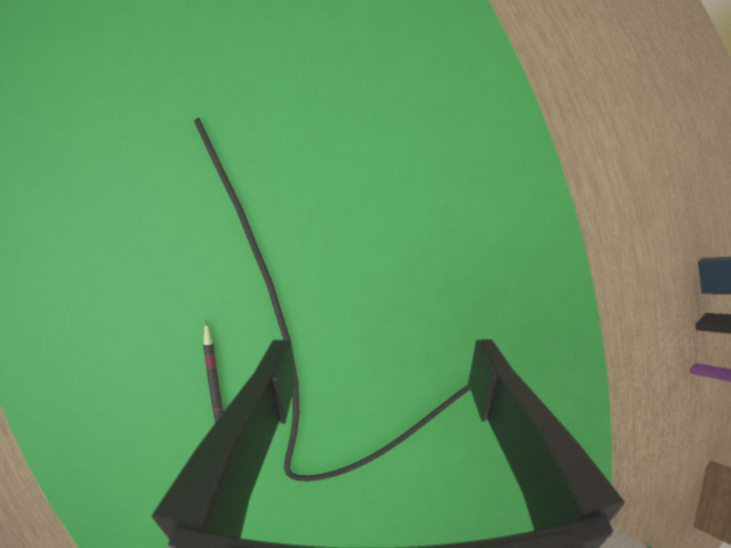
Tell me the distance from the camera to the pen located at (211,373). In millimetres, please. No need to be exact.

254 mm

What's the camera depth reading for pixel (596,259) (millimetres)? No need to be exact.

1231 mm

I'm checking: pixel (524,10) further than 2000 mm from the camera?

no

